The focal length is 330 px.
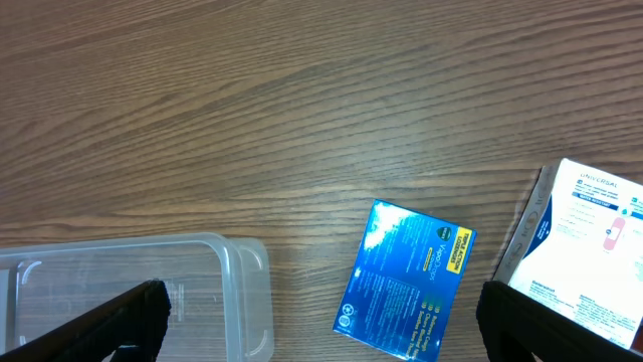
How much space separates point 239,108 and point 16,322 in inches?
13.41

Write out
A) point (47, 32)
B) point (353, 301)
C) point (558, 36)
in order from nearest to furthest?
point (353, 301)
point (558, 36)
point (47, 32)

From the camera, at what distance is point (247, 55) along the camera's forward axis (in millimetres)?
339

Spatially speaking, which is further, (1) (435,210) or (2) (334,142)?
(2) (334,142)

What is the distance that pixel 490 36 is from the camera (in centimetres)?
29.2

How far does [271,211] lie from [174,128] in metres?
0.14

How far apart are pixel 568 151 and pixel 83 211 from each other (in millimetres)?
478

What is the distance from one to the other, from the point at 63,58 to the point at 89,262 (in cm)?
24.6

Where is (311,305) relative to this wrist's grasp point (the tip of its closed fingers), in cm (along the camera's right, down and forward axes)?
(-0.6, 7.9, 20.1)

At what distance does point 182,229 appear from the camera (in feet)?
1.08

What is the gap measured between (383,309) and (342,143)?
148mm

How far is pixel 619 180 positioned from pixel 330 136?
0.22m

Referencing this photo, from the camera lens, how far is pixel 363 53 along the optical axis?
0.31 m

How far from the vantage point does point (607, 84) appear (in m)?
0.27

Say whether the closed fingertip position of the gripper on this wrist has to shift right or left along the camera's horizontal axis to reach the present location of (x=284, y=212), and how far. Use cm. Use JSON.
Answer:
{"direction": "left", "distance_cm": 3.2}

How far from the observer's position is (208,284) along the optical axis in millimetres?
317

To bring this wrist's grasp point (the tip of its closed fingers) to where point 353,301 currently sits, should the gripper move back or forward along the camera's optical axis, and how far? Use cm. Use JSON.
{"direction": "forward", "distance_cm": 16.6}

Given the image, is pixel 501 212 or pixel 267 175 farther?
pixel 267 175

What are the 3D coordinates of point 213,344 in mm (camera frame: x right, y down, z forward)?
(-100, 157, 309)

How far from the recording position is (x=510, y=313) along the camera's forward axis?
0.255 ft

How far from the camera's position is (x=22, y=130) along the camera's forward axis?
38.7cm

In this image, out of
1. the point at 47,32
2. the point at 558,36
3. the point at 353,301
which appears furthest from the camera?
the point at 47,32

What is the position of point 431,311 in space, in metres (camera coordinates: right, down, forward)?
(0.086, 0.100, 0.246)

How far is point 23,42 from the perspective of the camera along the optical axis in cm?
40.3

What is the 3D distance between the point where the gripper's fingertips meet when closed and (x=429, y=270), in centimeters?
18.0

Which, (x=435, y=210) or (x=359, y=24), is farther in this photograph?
(x=359, y=24)

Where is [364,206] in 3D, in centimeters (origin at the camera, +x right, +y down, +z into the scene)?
(4.1, 2.4, 29.7)
